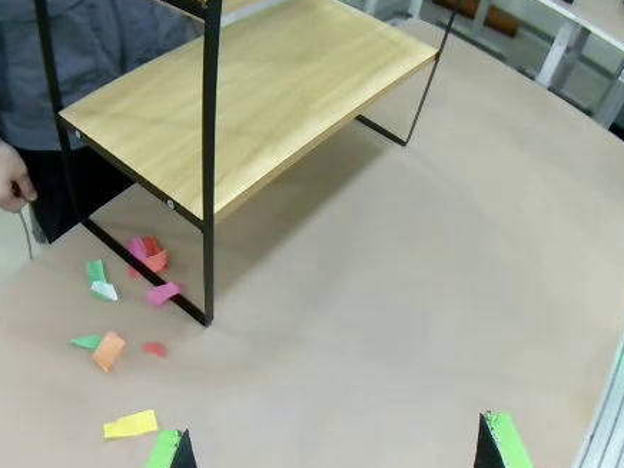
How far does pixel <471, 130> lie from the point of view of this shot? In cm, please. Round it. Just the number.

80

is pixel <215, 33> closer than 20 cm to the camera

No.

quick q: pixel <574, 145> farther from cam than pixel <387, 306>?

Yes.

Find which of pixel <368, 238> and pixel <521, 47> lies farther from the camera.

pixel <521, 47>

